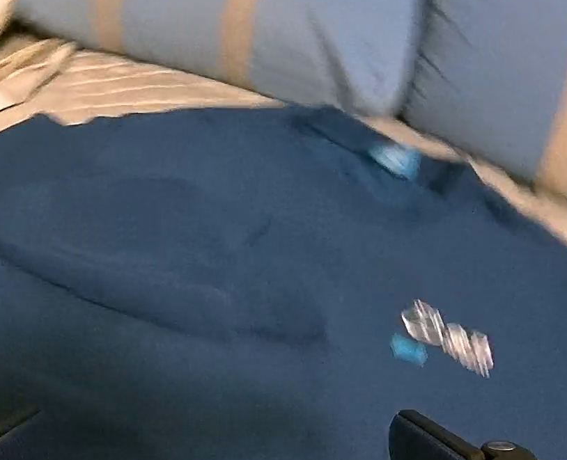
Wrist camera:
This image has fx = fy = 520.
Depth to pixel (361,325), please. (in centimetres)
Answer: 32.5
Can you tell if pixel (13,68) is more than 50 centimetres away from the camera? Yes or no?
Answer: Yes
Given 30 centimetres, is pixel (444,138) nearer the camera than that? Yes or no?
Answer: No
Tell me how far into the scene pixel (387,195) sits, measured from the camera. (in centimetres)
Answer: 45.0
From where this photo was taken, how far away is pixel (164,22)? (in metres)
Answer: 0.611
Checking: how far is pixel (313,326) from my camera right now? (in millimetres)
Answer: 318
